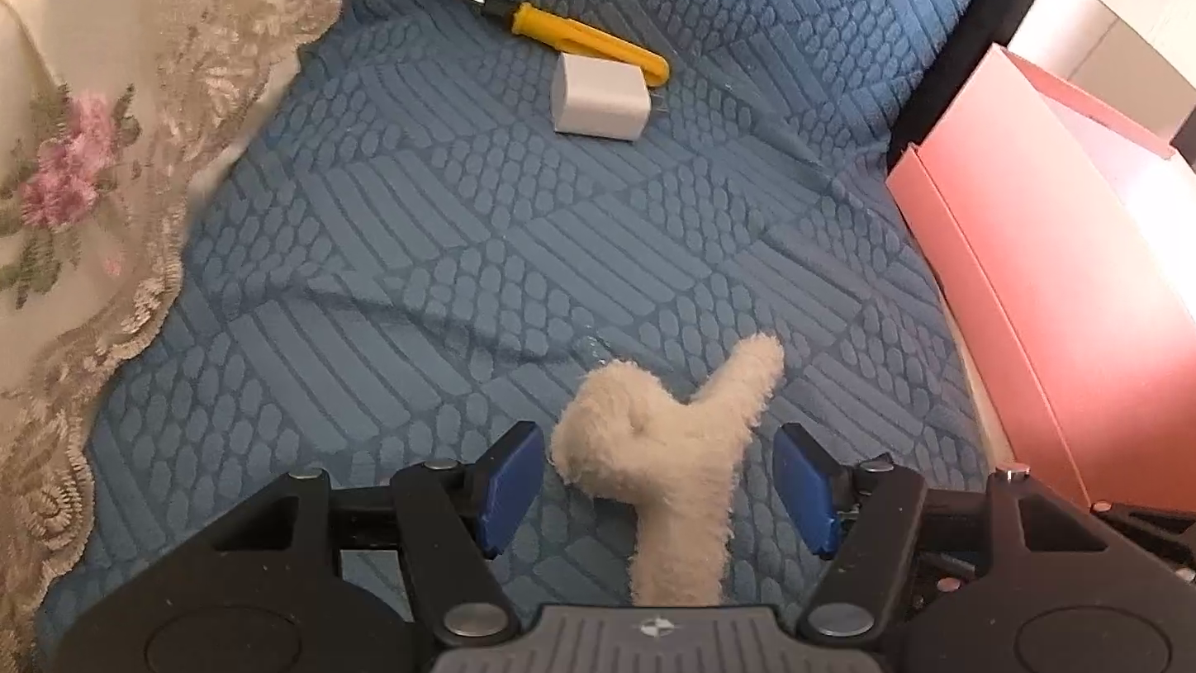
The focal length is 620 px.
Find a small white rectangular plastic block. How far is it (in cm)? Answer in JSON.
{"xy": [603, 98], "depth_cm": 29.3}
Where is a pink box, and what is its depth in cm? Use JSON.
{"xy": [1108, 393], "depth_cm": 22.4}
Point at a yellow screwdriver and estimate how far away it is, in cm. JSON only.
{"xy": [557, 31], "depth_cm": 33.2}
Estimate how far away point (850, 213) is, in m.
0.332
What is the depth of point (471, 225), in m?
0.247
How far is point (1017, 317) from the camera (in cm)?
28.0
